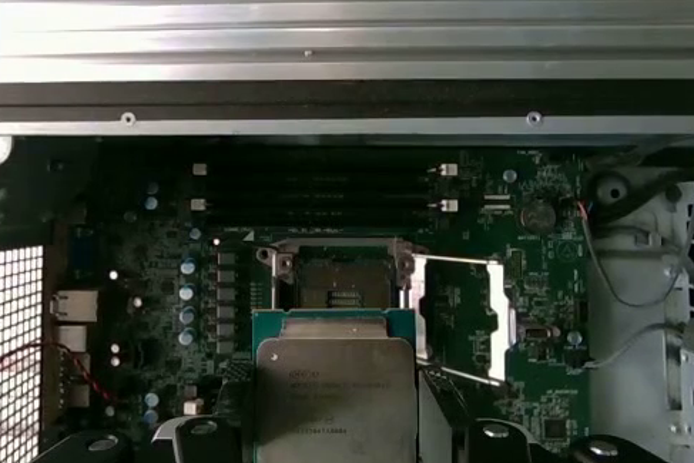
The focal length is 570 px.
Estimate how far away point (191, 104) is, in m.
0.194
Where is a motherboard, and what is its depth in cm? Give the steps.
Pixel: (194, 238)
Edges: (55, 290), (586, 300)
Span in pixels = √((586 - 55)² + (300 - 290)²) = 531 px
Physical span ≈ 30.5 cm
Distance from the camera = focal length · physical span / span in pixels = 570 · 30.5 / 531 = 32.7 cm
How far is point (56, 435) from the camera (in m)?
0.306
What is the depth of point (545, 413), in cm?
32.5
